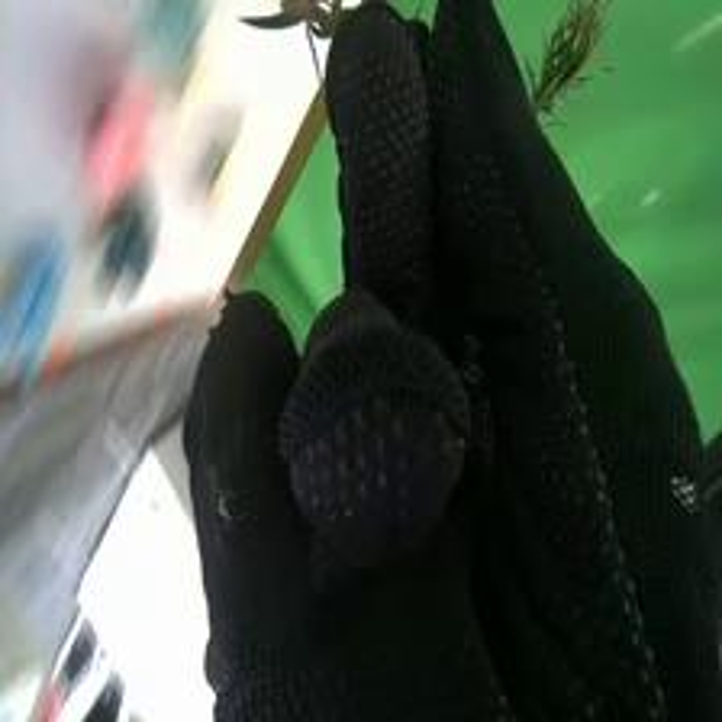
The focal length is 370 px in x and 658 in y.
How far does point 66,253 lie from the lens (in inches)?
11.01

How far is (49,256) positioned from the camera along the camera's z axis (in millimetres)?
267

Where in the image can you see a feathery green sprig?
(572, 53)
